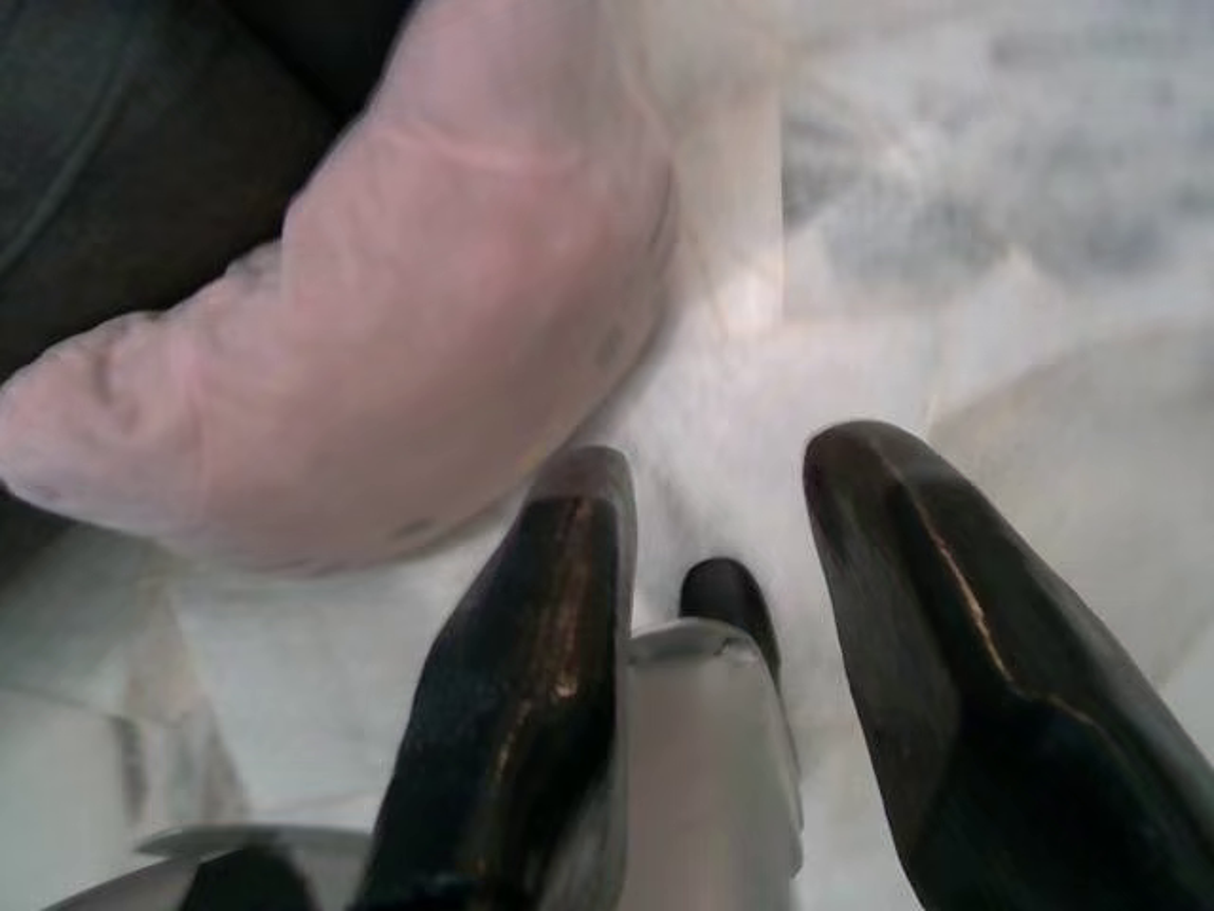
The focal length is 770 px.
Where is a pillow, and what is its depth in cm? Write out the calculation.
Position in the image: (397, 361)
Opposite edges: (150, 535), (632, 97)
Apparent size = √((632 - 150)² + (535 - 97)²) = 651 px
True size ≈ 37.2 cm
Distance = focal length × true size / apparent size = 770 × 37.2 / 651 = 44.0 cm
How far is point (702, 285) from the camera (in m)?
0.67
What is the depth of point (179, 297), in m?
0.43
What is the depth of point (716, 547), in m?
0.65
